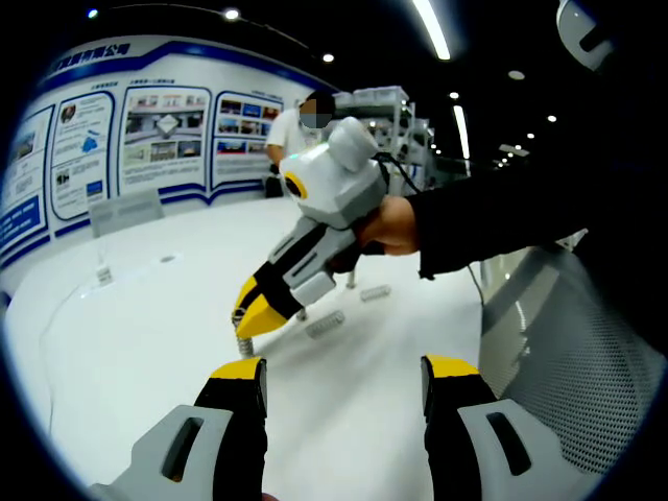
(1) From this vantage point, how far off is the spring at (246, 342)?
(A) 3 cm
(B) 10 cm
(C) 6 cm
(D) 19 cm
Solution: D
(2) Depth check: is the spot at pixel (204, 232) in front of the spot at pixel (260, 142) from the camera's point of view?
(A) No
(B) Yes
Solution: B
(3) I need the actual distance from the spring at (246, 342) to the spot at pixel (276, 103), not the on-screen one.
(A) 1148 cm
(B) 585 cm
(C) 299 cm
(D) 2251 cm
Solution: C
